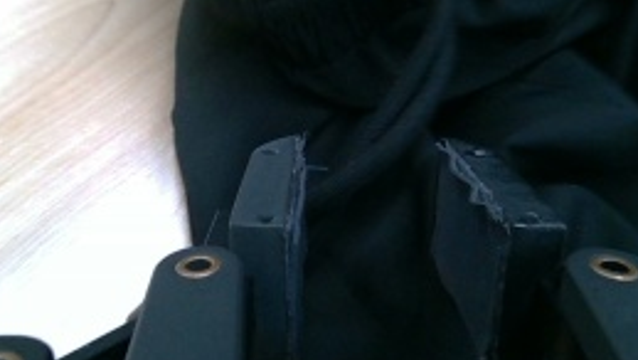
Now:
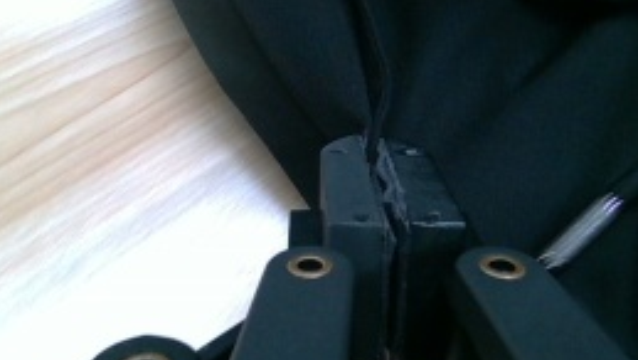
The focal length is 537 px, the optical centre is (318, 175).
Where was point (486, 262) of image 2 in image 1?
on the gripper
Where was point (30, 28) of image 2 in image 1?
out of view
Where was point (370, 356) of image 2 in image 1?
on the gripper
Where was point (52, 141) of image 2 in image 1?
out of view
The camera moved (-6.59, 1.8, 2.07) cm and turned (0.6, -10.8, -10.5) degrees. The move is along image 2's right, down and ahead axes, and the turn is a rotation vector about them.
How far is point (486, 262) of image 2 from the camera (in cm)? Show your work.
Match in image 1: it moves with the camera, so can't triangulate
Depth ≈ 7.2 cm
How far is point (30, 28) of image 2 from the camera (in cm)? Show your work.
Match in image 1: out of view, so can't triangulate
Depth ≈ 13.9 cm
